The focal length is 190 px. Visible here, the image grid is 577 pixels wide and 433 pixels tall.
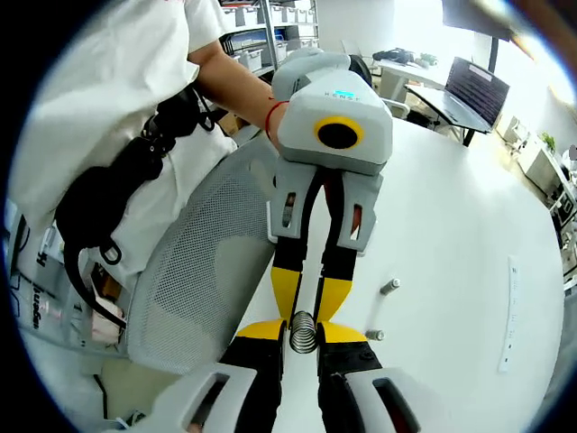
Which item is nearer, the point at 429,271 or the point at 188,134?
the point at 188,134

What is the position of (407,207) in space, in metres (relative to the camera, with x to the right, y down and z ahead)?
(0.235, -0.047, 0.359)

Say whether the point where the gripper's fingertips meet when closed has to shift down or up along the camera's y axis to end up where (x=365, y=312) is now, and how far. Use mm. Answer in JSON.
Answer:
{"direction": "down", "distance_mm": 71}

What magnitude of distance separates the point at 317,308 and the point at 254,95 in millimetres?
245

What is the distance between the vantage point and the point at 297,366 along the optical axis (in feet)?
0.79

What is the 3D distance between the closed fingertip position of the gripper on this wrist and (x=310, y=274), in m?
0.19

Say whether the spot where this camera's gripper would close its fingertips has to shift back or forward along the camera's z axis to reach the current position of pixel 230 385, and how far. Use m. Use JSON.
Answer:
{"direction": "back", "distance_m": 0.082}

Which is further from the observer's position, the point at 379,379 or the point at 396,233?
the point at 396,233

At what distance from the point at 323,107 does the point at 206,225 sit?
0.26 meters

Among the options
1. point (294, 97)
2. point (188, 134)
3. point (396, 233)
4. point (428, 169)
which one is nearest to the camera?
point (294, 97)

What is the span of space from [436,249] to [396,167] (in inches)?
9.03

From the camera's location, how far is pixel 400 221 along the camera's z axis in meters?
0.35

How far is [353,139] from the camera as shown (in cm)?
9.3

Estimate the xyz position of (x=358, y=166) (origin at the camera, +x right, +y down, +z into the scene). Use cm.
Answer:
(4.2, -4.4, 12.3)

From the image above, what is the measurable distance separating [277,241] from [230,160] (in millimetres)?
225

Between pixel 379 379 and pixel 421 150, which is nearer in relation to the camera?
pixel 379 379

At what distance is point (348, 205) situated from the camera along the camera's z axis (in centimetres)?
13.2

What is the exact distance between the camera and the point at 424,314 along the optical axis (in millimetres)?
254

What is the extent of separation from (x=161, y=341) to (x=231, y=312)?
5.61 inches

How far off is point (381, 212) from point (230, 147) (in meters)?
0.31

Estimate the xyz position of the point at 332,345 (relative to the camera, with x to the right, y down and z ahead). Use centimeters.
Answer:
(1.6, 5.4, 7.6)

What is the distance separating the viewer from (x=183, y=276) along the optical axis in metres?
0.24

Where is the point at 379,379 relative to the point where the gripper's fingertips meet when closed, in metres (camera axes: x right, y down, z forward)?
(0.024, -0.011, -0.080)

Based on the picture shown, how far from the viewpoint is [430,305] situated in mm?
259

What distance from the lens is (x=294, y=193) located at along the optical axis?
136 mm

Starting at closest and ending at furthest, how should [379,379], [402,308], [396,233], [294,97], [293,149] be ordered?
[379,379]
[294,97]
[293,149]
[402,308]
[396,233]

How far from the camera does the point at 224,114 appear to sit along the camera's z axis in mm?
1306
